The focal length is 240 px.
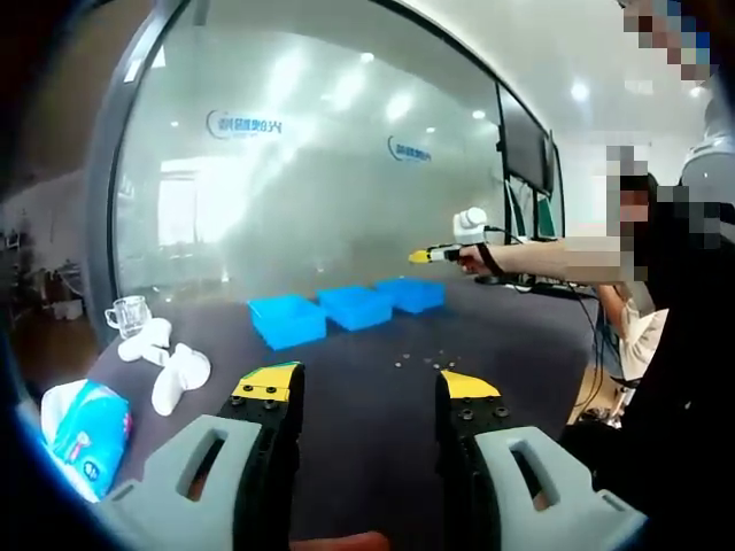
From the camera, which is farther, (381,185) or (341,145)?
(381,185)

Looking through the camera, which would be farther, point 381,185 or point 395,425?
point 381,185

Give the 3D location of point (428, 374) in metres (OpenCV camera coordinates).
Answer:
(0.077, 0.149, 0.307)

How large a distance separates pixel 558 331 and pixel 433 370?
0.993 feet

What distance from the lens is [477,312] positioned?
548 mm

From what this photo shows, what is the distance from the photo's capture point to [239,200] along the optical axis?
22.85 inches

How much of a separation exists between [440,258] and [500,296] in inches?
11.74

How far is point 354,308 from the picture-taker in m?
0.46

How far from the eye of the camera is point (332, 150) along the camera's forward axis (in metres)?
0.72

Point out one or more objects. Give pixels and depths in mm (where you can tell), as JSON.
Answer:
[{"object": "blue packet", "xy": [80, 425]}, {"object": "dark table", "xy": [379, 413], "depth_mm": 231}, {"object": "frosted glass wall", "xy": [322, 172]}, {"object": "glass cup", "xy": [124, 315]}, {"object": "person", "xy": [689, 344]}]

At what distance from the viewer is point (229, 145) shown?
20.91 inches

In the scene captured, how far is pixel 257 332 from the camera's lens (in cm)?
44.5

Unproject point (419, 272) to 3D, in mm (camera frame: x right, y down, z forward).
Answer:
(197, 24, 1024)

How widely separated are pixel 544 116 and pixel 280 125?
2.91 metres

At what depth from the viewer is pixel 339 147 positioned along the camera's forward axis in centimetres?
73.5

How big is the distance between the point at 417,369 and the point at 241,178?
633mm

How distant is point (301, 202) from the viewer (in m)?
0.69

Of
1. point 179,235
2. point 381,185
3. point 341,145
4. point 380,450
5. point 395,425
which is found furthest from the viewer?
point 381,185
